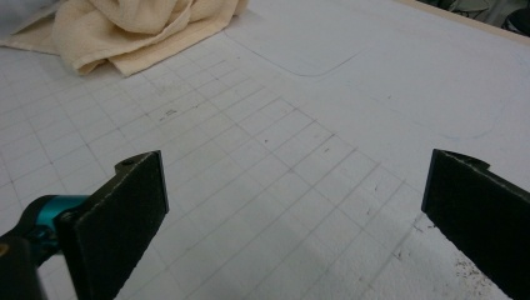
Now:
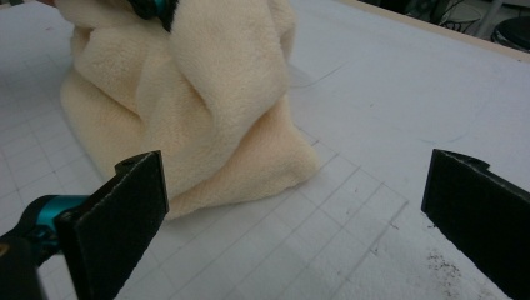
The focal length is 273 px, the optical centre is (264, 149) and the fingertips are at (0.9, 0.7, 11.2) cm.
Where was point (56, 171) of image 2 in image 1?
[54, 162]
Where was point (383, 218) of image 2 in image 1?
[405, 219]
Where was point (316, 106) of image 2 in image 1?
[331, 97]
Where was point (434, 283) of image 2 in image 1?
[463, 292]
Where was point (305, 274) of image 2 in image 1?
[324, 280]
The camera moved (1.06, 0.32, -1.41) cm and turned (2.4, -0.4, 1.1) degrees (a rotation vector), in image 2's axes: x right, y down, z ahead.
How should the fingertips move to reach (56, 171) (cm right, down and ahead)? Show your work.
Same point in image 1: (54, 162)
Lens distortion: small
With the camera's turn undone = (54, 162) rotated by (-2.4, 0.4, -1.1) degrees = (57, 177)
Parallax in y = 177 − 171 = 6 px, too small to triangulate
Depth by eye ≈ 20.0 cm
Right of the camera ≈ -15.4 cm
Down from the camera ≈ 1.7 cm
From the fingertips = (right, down, depth) − fingertips = (-15.4, 1.7, 20.0) − (0.9, 0.7, 11.2) = (-16.3, 1.0, 8.8) cm
Between the fingers? no
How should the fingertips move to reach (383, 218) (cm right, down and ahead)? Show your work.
Same point in image 1: (405, 219)
Lens distortion: small
With the camera's turn undone = (405, 219) rotated by (-2.4, 0.4, -1.1) degrees = (411, 229)
Parallax in x = 411 − 383 = 28 px
Pixels from centre = 411 − 264 = 147 px
Depth = (focal length × move right − pixels from centre × move ahead) / parallax = (273 × 1.06 − 147 × (-1.41)) / 28 = (289.38 − (-207.27)) / 28 = 496.65 / 28 = 17.7 cm
Right of the camera = (x − centre x) × depth / focal length = (383 − 264) × 17.7 / 273 = 7.7 cm
Down from the camera = (y − centre y) × depth / focal length = (218 − 149) × 17.7 / 273 = 4.5 cm
From the fingertips = (right, down, depth) − fingertips = (7.7, 4.5, 17.7) − (0.9, 0.7, 11.2) = (6.8, 3.8, 6.5) cm
Between the fingers? no
